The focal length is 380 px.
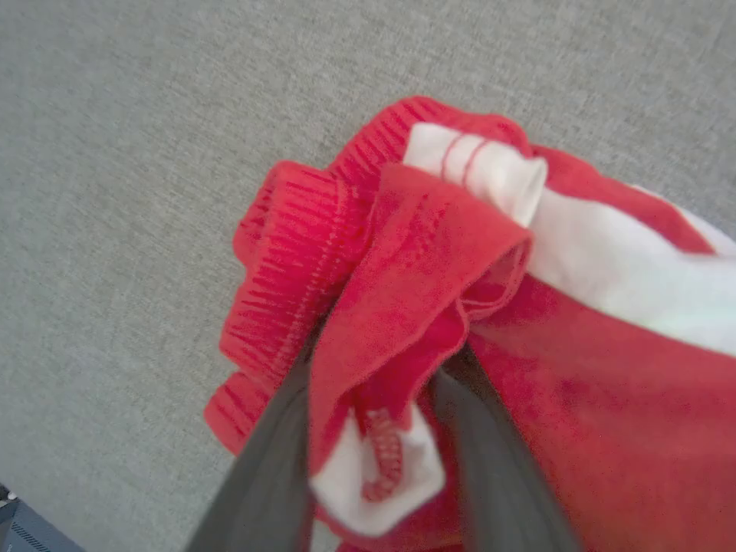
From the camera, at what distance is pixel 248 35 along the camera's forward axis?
131mm

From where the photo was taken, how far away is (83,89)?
141 millimetres

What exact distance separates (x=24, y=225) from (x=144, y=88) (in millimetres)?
77

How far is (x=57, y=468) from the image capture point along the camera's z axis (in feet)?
0.531

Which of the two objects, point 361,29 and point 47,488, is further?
point 47,488

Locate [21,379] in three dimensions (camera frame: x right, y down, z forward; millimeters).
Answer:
(-150, 45, 160)

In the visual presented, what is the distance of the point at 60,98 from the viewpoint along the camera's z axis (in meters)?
0.144

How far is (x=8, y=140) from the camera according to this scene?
14.9 centimetres

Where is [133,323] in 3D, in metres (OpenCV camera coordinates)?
(-0.093, 0.019, 0.149)

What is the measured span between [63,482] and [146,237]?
0.381 ft

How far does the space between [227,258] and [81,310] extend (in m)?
0.068

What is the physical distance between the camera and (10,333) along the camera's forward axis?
158 millimetres

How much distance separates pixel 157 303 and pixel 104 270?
2.6cm

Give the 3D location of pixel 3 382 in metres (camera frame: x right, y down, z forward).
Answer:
(-0.160, 0.047, 0.162)

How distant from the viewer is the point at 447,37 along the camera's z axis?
0.122m

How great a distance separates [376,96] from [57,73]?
0.124 meters

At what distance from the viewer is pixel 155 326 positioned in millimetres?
149

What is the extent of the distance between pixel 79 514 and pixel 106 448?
0.103 feet

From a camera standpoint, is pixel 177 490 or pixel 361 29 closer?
pixel 361 29

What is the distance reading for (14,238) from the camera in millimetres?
153
